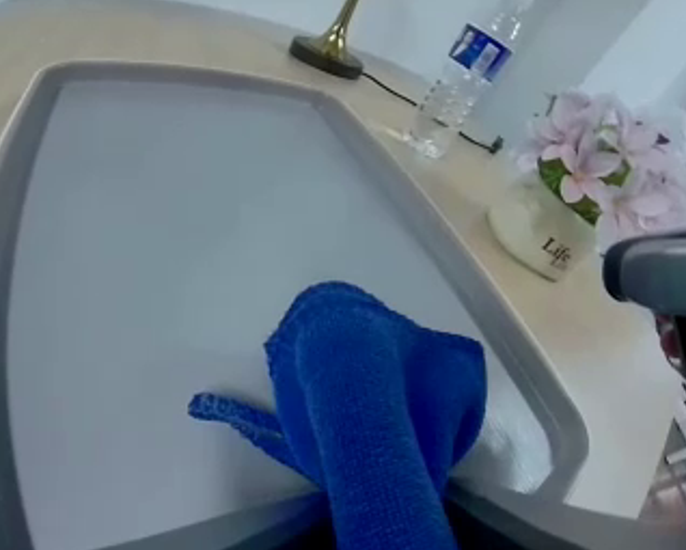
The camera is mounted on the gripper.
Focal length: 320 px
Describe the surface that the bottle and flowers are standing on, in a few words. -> A light wood-coloured tabletop
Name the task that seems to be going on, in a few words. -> Wiping a tray with a cloth
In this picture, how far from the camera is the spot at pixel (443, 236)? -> About 23.0 centimetres
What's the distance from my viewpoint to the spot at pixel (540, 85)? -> About 88.2 centimetres
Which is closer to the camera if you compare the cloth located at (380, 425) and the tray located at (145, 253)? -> The cloth
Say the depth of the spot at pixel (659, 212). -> About 19.6 centimetres
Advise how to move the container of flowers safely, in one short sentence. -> Grip the pot firmly by its sides and keep it upright, without squeezing the petals.
